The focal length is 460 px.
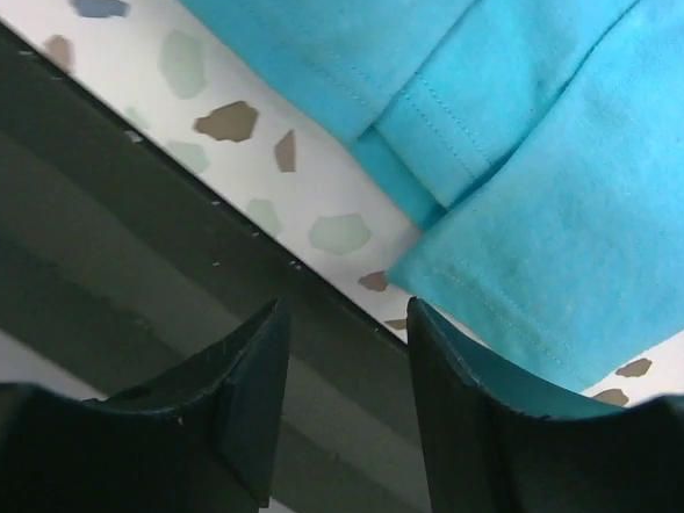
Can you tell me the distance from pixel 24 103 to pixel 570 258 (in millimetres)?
180

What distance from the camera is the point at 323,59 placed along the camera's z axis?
0.410 feet

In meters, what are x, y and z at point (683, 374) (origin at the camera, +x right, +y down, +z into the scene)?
(0.129, 0.044, 0.168)

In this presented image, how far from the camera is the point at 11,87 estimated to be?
0.460 ft

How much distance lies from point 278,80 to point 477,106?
0.056 meters

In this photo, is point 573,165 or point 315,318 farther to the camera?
point 315,318

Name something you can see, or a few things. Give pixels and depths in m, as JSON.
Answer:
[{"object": "hem", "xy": [517, 260], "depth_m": 0.150}]

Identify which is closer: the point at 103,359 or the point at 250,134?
the point at 250,134

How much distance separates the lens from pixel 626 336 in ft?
0.516

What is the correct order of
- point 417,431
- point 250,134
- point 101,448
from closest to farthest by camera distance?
point 101,448, point 250,134, point 417,431

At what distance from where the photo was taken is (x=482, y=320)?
0.157m

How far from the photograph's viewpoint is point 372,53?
0.123m

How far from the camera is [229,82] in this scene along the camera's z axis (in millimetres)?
134

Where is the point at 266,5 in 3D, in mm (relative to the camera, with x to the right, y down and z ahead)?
(-20, -66, 120)

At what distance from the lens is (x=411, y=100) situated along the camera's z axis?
12.8 centimetres

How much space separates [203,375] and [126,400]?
1.7cm

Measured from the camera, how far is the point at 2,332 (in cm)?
18.8

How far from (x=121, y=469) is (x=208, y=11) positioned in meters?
0.113
